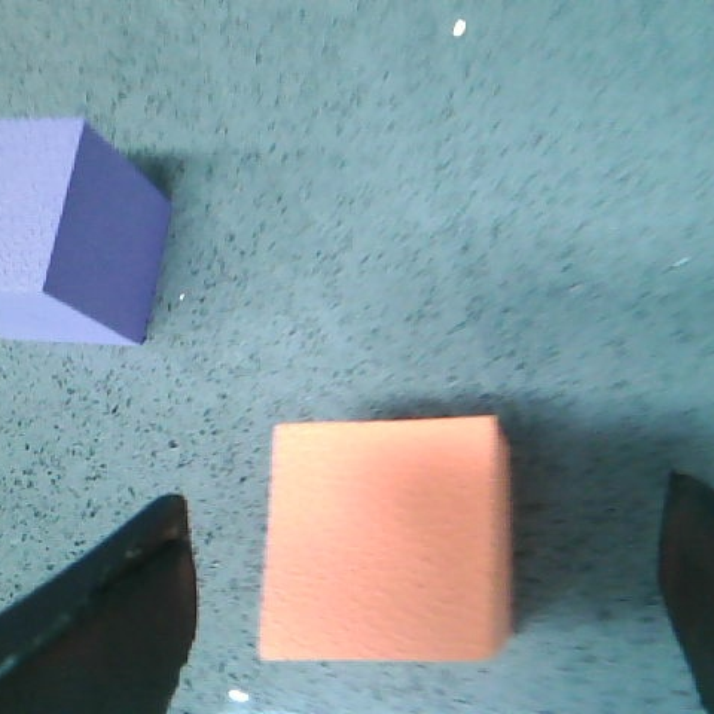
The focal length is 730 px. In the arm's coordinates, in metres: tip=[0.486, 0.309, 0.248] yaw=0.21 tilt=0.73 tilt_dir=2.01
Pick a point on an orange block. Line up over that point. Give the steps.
Orange block: at (390, 531)
Spot straight below the gripper: (486, 563)
Error right in the picture ~ -0.024 m
Error up in the picture ~ 0.008 m
Picture right, in the arm's axes = (cos(yaw), sin(yaw)) = (cos(0.21), sin(0.21)) = (0.978, 0.208)
Picture up, in the arm's axes = (-sin(yaw), cos(yaw)) = (-0.208, 0.978)
Move = error right * picture right + error up * picture up = -0.024 * (0.978, 0.208) + 0.008 * (-0.208, 0.978) = (-0.025, 0.003) m
New position = tip + move = (0.486, 0.309) + (-0.025, 0.003) = (0.461, 0.312) m
Distance to move = sqrt((-0.025)**2 + 0.003**2) = 0.025 m
Lined up already (within 0.02 m)? 0.025 >= 0.02, so no
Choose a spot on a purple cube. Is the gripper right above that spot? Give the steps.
Purple cube: at (52, 223)
Spot straight below the gripper: (486, 563)
Error right in the picture ~ -0.128 m
Error up in the picture ~ 0.104 m
Picture right, in the arm's axes = (cos(yaw), sin(yaw)) = (cos(0.21), sin(0.21)) = (0.978, 0.208)
Picture up, in the arm's axes = (-sin(yaw), cos(yaw)) = (-0.208, 0.978)
Move = error right * picture right + error up * picture up = -0.128 * (0.978, 0.208) + 0.104 * (-0.208, 0.978) = (-0.147, 0.075) m
New position = tip + move = (0.486, 0.309) + (-0.147, 0.075) = (0.339, 0.384) m
Distance to move = sqrt((-0.147)**2 + 0.075**2) = 0.165 m
Lined up (within 0.02 m)? 0.165 >= 0.02, so no
